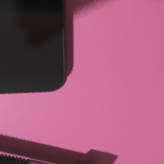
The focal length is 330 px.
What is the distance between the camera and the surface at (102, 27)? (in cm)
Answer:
About 17.1 centimetres.
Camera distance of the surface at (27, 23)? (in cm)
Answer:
About 15.6 centimetres.
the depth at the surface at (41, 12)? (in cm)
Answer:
About 15.3 centimetres.
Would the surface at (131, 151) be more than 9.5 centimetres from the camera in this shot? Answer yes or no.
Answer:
Yes.
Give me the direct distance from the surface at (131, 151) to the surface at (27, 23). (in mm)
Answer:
About 124 millimetres.
